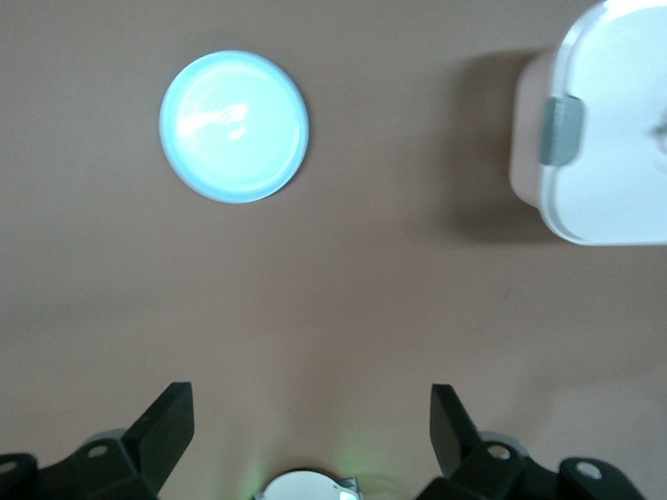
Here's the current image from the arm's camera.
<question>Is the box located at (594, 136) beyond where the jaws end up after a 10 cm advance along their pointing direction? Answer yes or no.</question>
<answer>yes</answer>
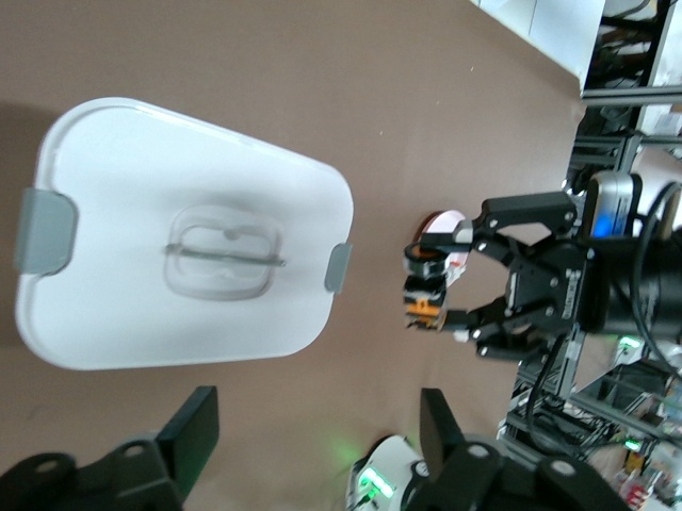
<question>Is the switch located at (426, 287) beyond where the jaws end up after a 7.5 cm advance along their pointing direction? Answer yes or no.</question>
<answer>yes</answer>
